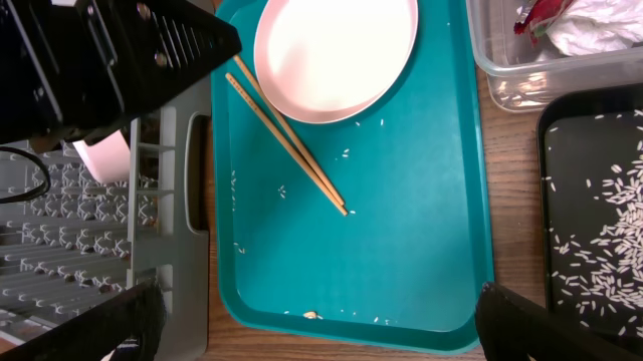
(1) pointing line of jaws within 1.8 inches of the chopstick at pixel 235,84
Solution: Nope.
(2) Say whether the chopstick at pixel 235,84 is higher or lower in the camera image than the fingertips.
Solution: In the camera image, the chopstick at pixel 235,84 appears higher than the fingertips.
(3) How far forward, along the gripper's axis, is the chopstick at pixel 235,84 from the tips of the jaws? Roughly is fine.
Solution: 14 inches more.
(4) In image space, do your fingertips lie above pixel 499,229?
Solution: Nope.
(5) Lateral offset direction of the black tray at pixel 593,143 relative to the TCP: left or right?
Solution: Confirmed: right.
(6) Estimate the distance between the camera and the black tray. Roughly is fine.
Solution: It's 10 inches away.
